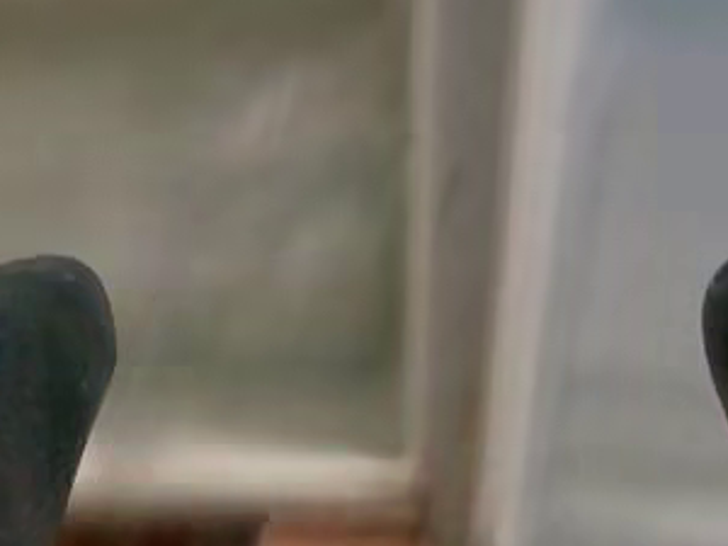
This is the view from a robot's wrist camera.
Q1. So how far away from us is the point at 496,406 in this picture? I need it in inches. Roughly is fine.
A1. approx. 18 in

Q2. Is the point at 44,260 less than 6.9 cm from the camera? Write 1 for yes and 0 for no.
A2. 0

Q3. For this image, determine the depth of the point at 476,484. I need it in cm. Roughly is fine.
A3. approx. 55 cm

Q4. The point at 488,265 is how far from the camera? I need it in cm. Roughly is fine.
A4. approx. 48 cm

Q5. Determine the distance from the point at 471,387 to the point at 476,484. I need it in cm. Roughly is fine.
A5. approx. 6 cm

